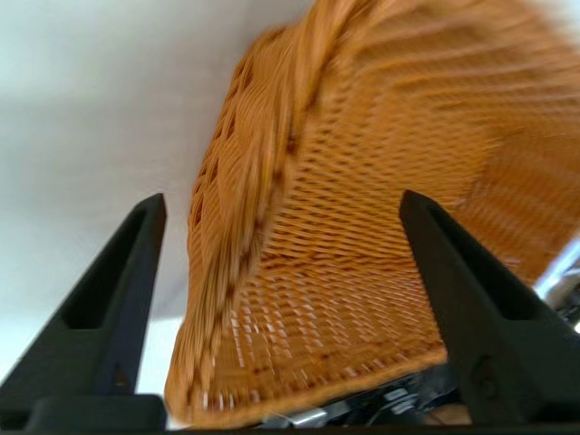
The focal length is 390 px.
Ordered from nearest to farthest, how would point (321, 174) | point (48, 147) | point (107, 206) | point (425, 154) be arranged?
1. point (48, 147)
2. point (107, 206)
3. point (321, 174)
4. point (425, 154)

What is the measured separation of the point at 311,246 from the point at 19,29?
0.633 feet

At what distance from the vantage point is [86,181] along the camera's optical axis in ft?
0.58

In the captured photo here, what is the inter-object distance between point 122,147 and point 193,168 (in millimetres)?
39

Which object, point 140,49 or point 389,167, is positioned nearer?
point 140,49

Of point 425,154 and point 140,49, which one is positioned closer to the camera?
point 140,49

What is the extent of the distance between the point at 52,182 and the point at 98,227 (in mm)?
33

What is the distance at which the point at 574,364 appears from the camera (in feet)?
0.23

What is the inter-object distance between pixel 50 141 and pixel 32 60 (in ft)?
0.11

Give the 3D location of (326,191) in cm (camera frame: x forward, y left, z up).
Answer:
(24.9, -2.2, 1.7)

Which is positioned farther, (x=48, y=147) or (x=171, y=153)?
(x=171, y=153)

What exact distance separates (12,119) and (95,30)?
48 mm

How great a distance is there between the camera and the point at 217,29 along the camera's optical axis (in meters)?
0.17

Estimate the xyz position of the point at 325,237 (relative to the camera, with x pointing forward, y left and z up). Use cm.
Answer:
(26.7, -2.3, -1.4)

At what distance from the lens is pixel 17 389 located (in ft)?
0.20

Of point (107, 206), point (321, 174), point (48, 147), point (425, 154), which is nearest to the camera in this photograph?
point (48, 147)

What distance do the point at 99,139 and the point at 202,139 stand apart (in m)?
0.05

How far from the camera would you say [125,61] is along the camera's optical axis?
15.8 cm

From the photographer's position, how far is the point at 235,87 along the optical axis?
188mm

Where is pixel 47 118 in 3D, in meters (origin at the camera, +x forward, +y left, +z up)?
(0.153, 0.100, 0.041)

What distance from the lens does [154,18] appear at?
0.511ft

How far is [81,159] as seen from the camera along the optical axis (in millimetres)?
169

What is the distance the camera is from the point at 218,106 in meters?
0.19
